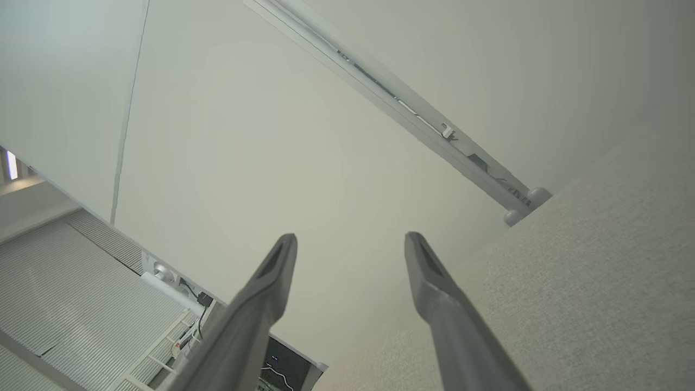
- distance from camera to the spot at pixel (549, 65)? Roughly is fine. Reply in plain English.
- The spot at pixel (549, 65) sits about 20 in away.
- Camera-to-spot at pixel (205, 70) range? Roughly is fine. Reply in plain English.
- Around 26 in.
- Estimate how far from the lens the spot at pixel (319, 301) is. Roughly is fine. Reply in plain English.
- I'd estimate 37 in.
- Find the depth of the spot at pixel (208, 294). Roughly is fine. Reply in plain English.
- Roughly 42 in.
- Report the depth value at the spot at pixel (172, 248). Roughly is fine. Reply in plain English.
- Maybe 39 in.
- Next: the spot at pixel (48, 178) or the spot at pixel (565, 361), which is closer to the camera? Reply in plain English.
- Looks like the spot at pixel (565, 361).
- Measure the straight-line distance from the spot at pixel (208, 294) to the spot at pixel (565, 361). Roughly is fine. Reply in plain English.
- Just about 45 in.
